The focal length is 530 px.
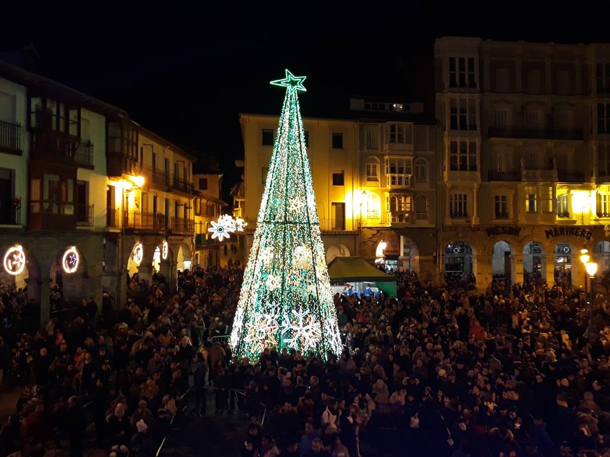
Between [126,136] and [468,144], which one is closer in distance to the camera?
[126,136]

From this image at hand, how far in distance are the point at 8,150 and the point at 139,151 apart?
11.5 metres

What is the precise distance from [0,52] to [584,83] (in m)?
38.1

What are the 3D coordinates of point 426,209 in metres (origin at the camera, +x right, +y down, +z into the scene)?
(8.79, -1.39, 38.41)

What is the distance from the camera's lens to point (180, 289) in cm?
2803

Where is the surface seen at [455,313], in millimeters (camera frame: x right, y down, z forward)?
(5671, 3202, 19925)

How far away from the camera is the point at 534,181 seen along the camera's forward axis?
38.5 metres

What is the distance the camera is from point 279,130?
16191 mm

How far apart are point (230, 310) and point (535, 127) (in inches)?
1162

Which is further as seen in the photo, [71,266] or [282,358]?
[71,266]

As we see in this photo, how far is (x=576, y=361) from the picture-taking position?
1342 cm

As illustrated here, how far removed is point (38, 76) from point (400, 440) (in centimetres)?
1717

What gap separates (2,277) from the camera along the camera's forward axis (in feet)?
88.4

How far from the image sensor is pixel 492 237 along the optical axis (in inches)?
1519

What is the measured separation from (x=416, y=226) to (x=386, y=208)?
8.19 ft

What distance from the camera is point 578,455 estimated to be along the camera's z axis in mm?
8449

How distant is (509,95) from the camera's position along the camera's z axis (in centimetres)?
3875

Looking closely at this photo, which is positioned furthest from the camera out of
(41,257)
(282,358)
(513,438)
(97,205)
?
(97,205)

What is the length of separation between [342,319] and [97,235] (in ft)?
39.6

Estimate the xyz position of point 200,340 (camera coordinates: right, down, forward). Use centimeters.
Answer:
(-347, 372, 1748)

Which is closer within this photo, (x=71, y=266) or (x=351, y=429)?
(x=351, y=429)

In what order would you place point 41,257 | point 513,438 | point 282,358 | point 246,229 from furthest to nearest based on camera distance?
point 246,229
point 41,257
point 282,358
point 513,438

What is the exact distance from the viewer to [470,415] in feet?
31.9
